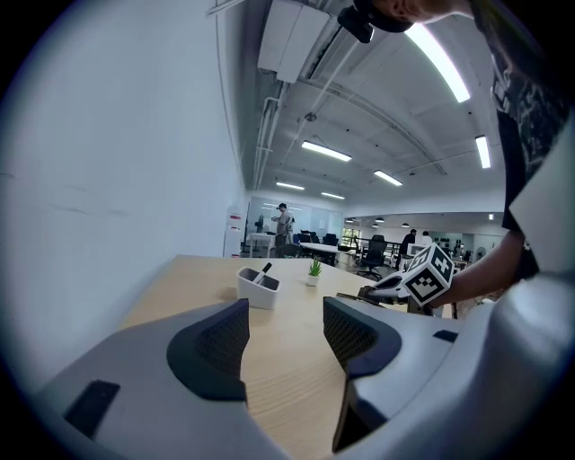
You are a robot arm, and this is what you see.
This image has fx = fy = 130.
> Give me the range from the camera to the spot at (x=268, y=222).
16.6ft
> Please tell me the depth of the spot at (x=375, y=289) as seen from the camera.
0.9ft
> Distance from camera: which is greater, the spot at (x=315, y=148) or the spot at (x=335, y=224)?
the spot at (x=335, y=224)
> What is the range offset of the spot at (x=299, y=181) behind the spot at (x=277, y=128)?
6.9ft
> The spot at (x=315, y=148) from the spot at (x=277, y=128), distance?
4.7ft
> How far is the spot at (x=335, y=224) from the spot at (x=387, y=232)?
7.2ft
